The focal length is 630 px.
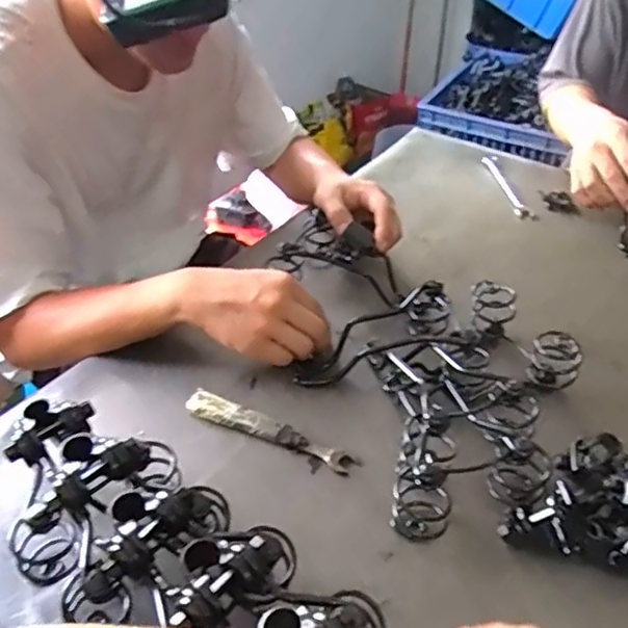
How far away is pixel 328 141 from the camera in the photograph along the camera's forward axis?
2576 millimetres

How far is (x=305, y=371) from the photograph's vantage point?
63.6cm

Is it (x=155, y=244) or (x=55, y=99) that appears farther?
(x=155, y=244)

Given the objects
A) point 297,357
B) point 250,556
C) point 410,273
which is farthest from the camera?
point 410,273

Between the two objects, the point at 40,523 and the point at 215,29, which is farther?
the point at 215,29

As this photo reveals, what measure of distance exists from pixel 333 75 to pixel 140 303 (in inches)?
95.46

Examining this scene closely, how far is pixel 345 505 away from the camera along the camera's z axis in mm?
519

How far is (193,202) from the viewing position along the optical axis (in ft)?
3.356

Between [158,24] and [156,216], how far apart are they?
1.649 ft

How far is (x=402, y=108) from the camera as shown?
2673mm

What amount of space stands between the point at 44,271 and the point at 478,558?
531 millimetres

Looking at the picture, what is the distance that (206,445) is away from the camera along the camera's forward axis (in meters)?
0.567

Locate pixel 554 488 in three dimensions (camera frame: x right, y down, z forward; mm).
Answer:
(184, 133, 481)

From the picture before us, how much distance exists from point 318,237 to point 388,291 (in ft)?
0.424

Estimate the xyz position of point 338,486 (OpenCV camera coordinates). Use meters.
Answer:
(0.021, 0.146, 0.534)

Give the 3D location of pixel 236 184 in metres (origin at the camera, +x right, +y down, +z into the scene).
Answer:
(-0.178, -0.298, 1.447)

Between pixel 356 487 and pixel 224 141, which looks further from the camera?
pixel 224 141

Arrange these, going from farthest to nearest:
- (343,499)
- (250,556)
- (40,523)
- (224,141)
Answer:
(224,141) → (343,499) → (40,523) → (250,556)

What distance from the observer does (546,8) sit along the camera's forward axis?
2464 millimetres

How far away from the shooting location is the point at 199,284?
0.613m

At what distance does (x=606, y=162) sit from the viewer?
0.823 m

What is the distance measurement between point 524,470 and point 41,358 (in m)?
0.503

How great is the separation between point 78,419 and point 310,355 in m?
0.229
